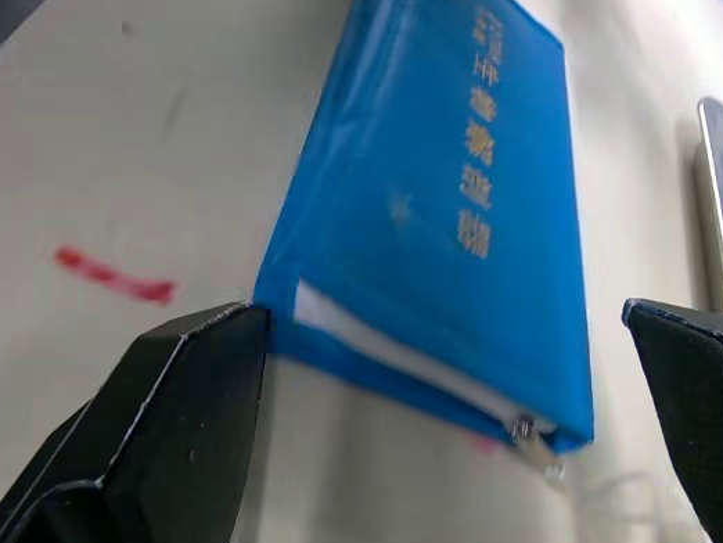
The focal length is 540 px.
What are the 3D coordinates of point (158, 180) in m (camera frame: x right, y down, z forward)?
(-0.041, -0.018, 0.112)

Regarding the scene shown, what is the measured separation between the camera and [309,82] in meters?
0.147

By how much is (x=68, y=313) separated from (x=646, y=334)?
102 mm

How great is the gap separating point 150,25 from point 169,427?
0.338 ft

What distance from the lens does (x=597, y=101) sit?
0.836 feet

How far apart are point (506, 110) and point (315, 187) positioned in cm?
8.5

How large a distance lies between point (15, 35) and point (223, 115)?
0.041 m

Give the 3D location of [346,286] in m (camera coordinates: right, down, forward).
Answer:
(-0.002, 0.003, 0.099)

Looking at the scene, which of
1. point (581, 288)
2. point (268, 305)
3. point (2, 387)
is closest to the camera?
point (2, 387)

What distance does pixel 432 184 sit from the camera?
12.7 cm

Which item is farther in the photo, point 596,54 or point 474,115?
point 596,54

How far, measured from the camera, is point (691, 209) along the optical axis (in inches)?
10.30

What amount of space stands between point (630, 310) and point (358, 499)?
6.6 cm

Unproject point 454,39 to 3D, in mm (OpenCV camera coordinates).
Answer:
(29, -71, 166)

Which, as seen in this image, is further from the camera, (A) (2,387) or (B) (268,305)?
(B) (268,305)

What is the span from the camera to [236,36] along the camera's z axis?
0.141 m

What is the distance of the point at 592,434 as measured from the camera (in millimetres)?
119

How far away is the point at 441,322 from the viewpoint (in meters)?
0.108

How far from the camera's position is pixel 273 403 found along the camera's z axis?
10.3 centimetres

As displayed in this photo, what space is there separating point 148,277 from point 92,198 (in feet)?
0.060

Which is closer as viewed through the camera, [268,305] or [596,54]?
[268,305]

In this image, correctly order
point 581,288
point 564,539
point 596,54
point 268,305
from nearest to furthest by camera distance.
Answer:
point 268,305 < point 564,539 < point 581,288 < point 596,54

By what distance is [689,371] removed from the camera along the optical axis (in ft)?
0.259
